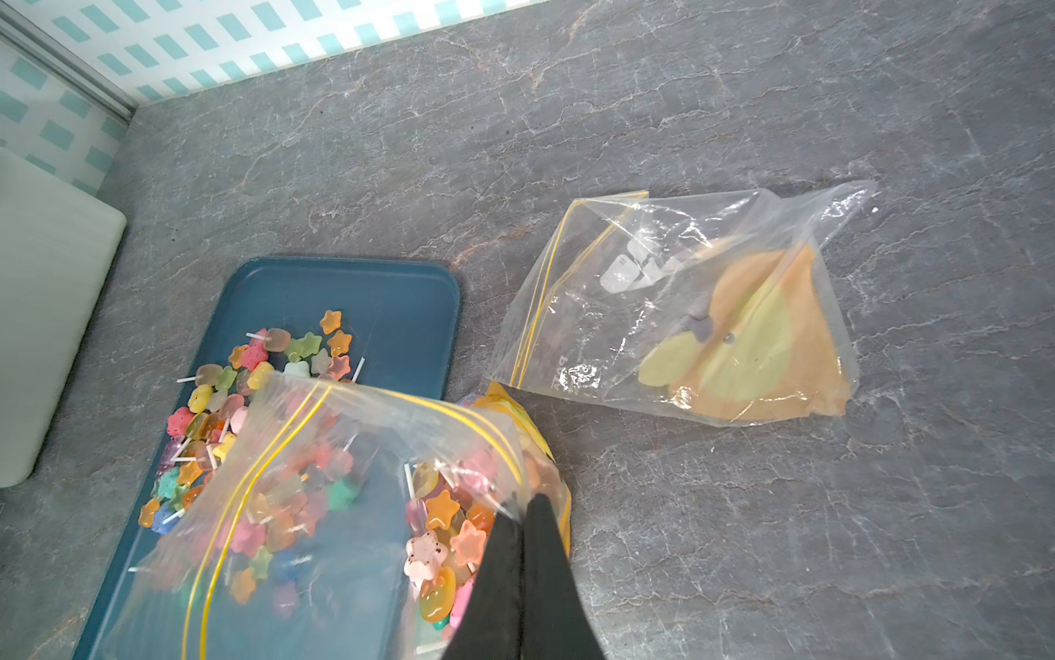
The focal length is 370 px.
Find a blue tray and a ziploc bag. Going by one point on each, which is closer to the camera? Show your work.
Blue tray: pixel (397, 301), depth: about 33.5 cm
Ziploc bag: pixel (672, 312), depth: about 27.3 cm
Compare the depths: 27.3 < 33.5
Answer: ziploc bag
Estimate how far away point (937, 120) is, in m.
0.27
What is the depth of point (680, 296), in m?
0.28
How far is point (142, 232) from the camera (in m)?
0.48
